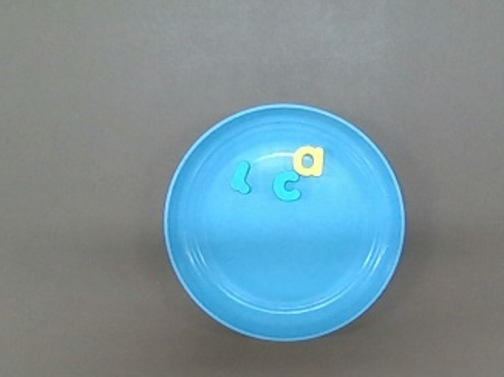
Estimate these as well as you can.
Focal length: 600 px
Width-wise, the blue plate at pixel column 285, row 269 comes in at 7.8 inches.
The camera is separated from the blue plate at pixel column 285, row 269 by 20.5 inches.
